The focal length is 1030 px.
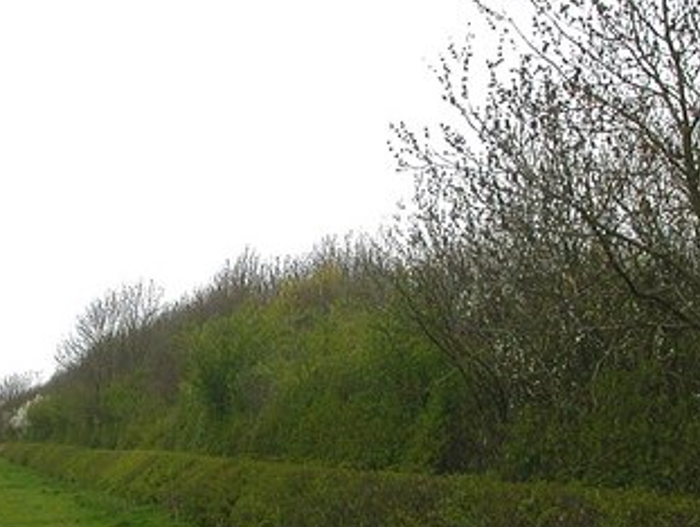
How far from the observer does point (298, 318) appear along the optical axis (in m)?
28.1

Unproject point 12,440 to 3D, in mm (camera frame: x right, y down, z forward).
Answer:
(-24804, 12952, 73893)

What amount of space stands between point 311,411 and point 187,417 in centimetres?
1142

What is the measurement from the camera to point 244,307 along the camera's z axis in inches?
1213

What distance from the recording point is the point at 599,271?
1103cm

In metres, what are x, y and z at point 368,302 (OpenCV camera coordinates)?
(0.34, 0.78, 19.90)

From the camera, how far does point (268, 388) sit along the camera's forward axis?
2329 cm

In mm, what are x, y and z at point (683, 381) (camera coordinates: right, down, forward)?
(3234, 1160, 10074)

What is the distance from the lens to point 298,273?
132 ft

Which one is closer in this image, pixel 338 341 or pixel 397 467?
pixel 397 467

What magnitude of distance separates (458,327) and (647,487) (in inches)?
178

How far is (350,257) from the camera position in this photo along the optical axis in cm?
3658

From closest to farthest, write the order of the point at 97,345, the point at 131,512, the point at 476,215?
the point at 476,215 < the point at 131,512 < the point at 97,345

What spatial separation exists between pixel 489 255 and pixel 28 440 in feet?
190

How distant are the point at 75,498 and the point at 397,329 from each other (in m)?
17.1

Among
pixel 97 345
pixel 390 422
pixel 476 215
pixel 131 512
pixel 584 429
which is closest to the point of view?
pixel 584 429

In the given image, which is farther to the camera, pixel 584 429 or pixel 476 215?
pixel 476 215

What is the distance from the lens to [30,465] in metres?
51.5

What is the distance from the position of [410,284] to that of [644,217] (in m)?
5.38

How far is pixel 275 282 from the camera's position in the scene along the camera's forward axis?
141 feet

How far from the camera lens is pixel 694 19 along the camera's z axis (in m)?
9.96

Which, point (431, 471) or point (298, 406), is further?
point (298, 406)

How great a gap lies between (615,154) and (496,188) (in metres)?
1.73
